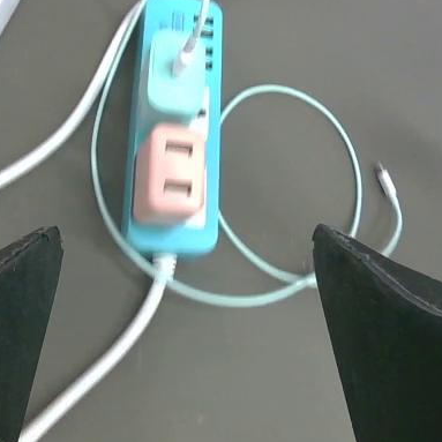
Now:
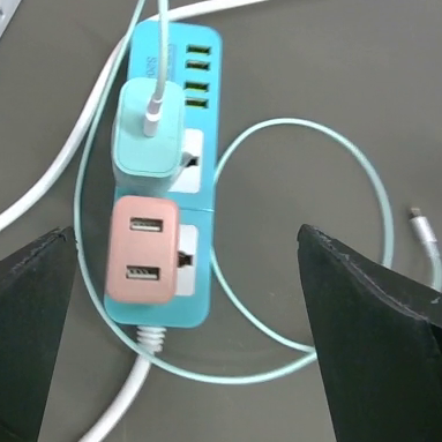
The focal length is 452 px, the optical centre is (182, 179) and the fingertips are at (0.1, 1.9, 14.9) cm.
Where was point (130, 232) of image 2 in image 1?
[165, 155]
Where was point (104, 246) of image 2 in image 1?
[119, 187]
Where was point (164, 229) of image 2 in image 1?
[193, 155]
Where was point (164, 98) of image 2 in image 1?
[196, 44]
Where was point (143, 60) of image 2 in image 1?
[156, 25]
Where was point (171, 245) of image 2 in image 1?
[200, 168]
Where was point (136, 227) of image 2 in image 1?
[170, 152]
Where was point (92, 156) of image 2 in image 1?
[106, 111]
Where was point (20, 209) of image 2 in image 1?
[39, 157]
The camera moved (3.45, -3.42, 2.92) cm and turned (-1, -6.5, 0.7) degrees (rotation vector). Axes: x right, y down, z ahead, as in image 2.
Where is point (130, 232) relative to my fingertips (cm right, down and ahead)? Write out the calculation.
Same point in image 1: (165, 155)
Lens distortion: small
With the camera's turn undone = (165, 155) rotated by (1, 6.5, -0.7) degrees = (216, 147)
Parallax in x = 216 - 130 = 86 px
Pixels from centre = 216 - 182 = 34 px
Depth = (focal length * move right - pixels from centre * move ahead) / parallax = (452 * 3.45 - 34 * 2.92) / 86 = (1559.4 - 99.28) / 86 = 1460.12 / 86 = 17.0 cm
Right of the camera = (x - centre x) * depth / focal length = (130 - 182) * 17.0 / 452 = -2.0 cm
Down from the camera = (y - centre y) * depth / focal length = (232 - 179) * 17.0 / 452 = 2.0 cm
From the fingertips = (right, down, depth) - fingertips = (-2.0, 2.0, 17.0) - (0.1, 1.9, 14.9) = (-2.1, 0.1, 2.1) cm
Between the fingers? maybe
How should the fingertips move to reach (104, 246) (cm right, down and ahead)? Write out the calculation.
Same point in image 1: (119, 187)
Lens distortion: small
With the camera's turn undone = (119, 187) rotated by (1, 6.5, -0.7) degrees = (171, 180)
Parallax in x = 171 - 104 = 67 px
Pixels from centre = 171 - 182 = -11 px
Depth = (focal length * move right - pixels from centre * move ahead) / parallax = (452 * 3.45 - (-11) * 2.92) / 67 = (1559.4 - (-32.12)) / 67 = 1591.52 / 67 = 23.8 cm
Right of the camera = (x - centre x) * depth / focal length = (104 - 182) * 23.8 / 452 = -4.1 cm
Down from the camera = (y - centre y) * depth / focal length = (246 - 179) * 23.8 / 452 = 3.5 cm
From the fingertips = (right, down, depth) - fingertips = (-4.1, 3.5, 23.8) - (0.1, 1.9, 14.9) = (-4.2, 1.6, 8.9) cm
Between the fingers? no
